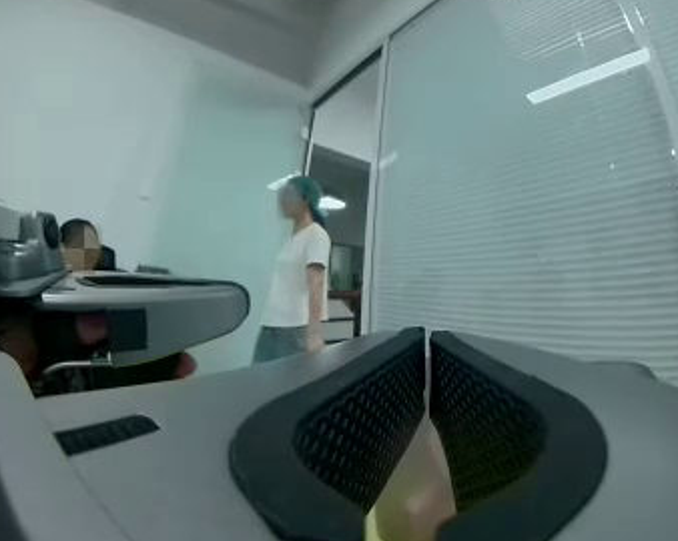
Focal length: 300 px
1. Compute the norm of the vector from the point at (207, 261) to the point at (273, 267). (in meters) Tell me briefly.
About 0.41 m apart.
2. What's the 3D distance the point at (494, 255) to the point at (293, 133) (meters)? Tell me briefly.
1.79 m or so.
3. How far from the camera would you say the point at (275, 105) is (meters)? Answer in a sentence.
I'd estimate 2.01 m.
4. distance the point at (370, 295) and the point at (275, 105)
(in meters) Answer in a sentence.
That's roughly 1.58 m.
